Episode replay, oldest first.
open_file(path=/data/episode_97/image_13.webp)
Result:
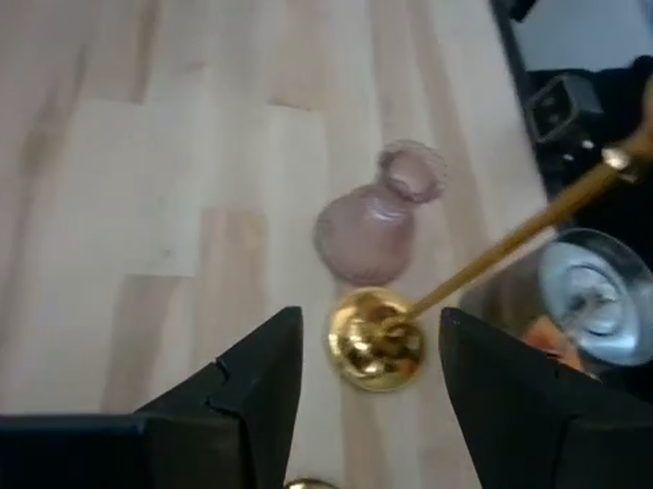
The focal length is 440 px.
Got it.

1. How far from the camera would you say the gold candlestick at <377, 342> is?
About 29.0 cm.
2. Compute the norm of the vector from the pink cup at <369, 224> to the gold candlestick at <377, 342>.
About 7.9 cm.
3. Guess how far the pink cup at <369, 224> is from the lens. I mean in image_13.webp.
About 27.3 cm.
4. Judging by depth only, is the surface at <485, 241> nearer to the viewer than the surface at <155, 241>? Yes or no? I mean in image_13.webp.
No.
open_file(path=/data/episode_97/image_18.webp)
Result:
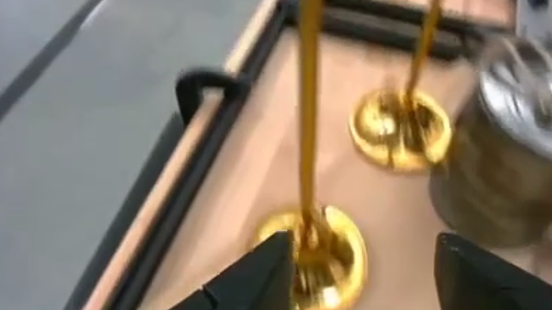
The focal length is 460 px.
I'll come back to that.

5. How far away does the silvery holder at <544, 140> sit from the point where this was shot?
About 18.4 cm.
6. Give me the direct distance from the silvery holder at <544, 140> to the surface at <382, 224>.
About 10.5 cm.
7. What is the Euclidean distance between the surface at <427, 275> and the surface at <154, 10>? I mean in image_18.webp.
About 197.2 cm.
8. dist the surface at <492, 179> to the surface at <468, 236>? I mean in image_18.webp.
About 5.3 cm.
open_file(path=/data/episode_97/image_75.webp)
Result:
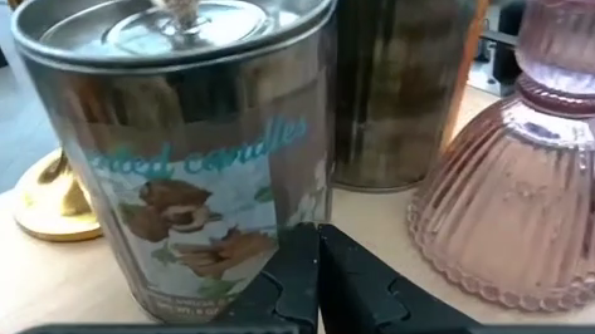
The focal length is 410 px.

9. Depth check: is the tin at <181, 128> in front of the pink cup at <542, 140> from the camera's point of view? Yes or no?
Yes.
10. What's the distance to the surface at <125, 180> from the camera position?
About 8.9 cm.
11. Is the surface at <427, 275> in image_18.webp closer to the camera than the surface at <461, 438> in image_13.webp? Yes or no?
Yes.
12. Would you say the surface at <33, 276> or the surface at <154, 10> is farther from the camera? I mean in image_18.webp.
The surface at <154, 10>.
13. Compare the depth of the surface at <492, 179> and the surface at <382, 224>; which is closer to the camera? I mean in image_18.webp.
The surface at <492, 179>.
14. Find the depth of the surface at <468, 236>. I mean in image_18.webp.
About 24.9 cm.
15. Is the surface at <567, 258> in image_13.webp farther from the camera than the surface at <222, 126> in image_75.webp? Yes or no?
Yes.
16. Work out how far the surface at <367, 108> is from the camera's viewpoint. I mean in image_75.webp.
About 15.1 cm.
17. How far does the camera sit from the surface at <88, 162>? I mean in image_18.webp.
About 155.3 cm.
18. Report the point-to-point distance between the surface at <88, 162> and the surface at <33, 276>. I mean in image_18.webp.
About 39.1 cm.
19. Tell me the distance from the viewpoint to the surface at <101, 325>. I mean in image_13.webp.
About 25.7 cm.
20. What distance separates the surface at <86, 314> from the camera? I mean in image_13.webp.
About 25.7 cm.
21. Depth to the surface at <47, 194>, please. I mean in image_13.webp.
About 28.0 cm.
